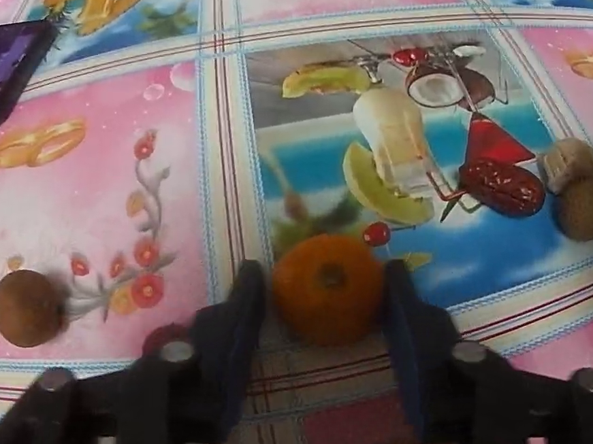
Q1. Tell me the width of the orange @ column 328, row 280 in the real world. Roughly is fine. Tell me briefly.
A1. For the orange @ column 328, row 280, the width is 0.03 m.

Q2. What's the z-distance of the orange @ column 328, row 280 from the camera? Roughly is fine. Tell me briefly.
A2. The z-distance from the camera to the orange @ column 328, row 280 is 0.10 m.

